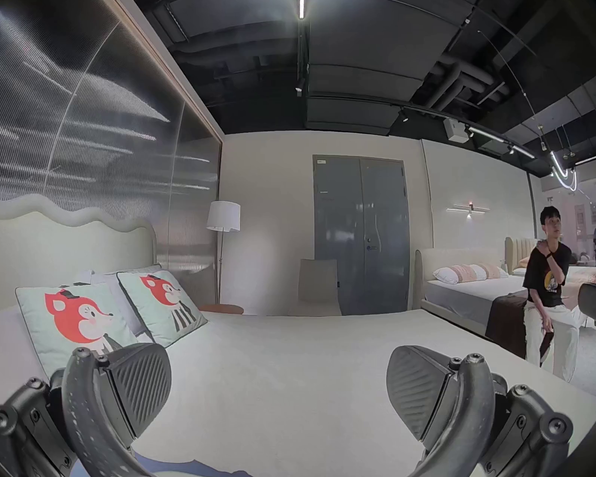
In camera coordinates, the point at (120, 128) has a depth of 953 millimeters.
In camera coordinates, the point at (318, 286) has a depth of 1995 millimeters.
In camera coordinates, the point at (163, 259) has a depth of 1541 millimeters.
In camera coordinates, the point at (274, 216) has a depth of 2917 millimeters.
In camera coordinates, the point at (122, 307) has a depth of 712 millimeters.
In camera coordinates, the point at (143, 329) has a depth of 783 millimeters.
